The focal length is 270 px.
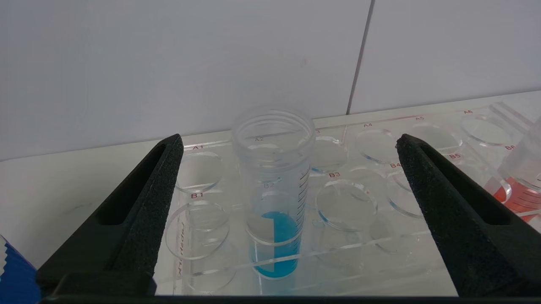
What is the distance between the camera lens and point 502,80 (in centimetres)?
32.4

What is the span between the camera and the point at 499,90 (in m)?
0.338

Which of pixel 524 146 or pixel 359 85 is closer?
pixel 524 146

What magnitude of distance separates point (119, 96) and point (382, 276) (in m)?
0.259

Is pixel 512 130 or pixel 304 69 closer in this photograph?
pixel 304 69

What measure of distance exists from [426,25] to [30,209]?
0.383 meters

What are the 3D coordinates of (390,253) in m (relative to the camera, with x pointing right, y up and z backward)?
(0.092, -0.078, -0.203)

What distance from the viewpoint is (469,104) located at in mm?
333

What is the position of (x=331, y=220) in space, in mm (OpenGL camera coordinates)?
(51, -56, -218)

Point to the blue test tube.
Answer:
(274, 185)

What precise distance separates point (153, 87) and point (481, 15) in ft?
1.018

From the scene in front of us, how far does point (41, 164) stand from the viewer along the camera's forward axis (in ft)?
0.859

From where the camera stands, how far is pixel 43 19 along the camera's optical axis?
7.48 inches

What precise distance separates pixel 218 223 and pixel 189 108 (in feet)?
0.405

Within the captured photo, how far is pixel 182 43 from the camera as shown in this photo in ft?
0.719

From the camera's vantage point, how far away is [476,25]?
260 mm

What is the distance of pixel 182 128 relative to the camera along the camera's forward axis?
10.94 inches
